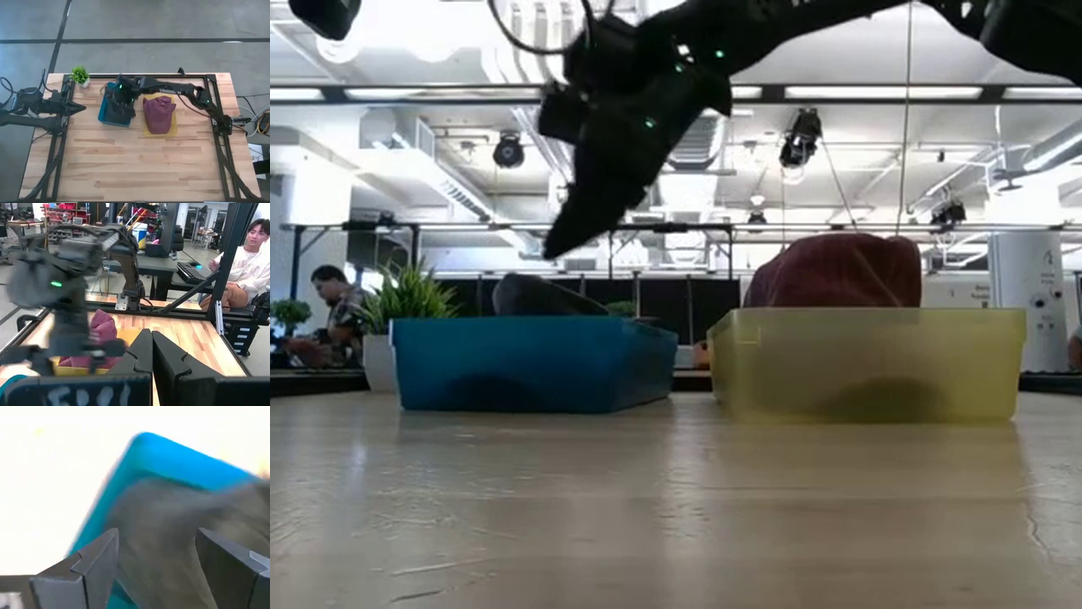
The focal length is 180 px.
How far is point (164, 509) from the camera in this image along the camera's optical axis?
0.731ft

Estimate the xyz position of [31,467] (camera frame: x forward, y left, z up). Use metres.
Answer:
(0.266, 0.147, 0.057)

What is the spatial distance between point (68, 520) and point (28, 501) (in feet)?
0.207

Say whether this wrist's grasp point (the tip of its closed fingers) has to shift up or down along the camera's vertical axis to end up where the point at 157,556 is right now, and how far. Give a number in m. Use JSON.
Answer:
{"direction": "down", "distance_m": 0.037}

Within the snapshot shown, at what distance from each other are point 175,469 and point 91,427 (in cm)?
14.2

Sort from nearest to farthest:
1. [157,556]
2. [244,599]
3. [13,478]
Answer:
[244,599], [157,556], [13,478]

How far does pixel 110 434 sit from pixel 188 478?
13.3 centimetres

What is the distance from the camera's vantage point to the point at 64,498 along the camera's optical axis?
252mm

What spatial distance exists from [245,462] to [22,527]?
0.321 metres

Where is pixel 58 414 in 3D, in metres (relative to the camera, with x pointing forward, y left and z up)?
(0.289, 0.118, 0.145)

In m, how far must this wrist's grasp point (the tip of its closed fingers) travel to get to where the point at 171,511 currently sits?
0.117

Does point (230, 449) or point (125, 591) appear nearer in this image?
point (125, 591)

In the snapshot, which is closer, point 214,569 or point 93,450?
point 214,569

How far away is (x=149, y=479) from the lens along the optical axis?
0.246 meters

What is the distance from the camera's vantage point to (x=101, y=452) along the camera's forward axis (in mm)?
269

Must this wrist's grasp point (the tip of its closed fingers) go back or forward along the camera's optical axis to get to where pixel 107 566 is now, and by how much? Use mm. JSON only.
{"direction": "back", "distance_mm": 29}

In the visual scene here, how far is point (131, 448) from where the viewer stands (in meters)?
0.262

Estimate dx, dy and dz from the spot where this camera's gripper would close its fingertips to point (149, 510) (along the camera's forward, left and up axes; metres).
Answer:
(0.116, -0.002, 0.016)

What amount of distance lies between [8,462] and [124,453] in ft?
0.547

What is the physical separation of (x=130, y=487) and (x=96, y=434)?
10.2 cm

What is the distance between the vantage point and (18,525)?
24.5cm

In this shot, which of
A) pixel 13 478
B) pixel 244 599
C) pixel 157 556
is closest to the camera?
pixel 244 599

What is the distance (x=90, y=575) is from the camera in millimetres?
62

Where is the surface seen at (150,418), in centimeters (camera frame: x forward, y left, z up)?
(28.2, -2.5, 13.7)

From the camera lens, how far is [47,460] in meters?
0.268

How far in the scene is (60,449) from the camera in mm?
272
